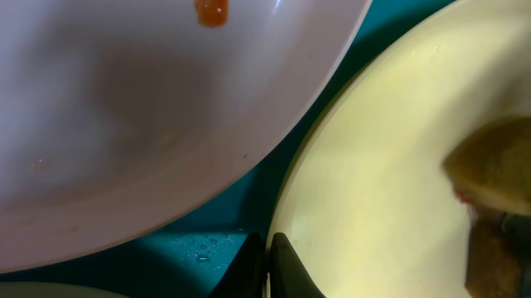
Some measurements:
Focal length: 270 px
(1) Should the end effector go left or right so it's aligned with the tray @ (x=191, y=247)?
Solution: My answer: left.
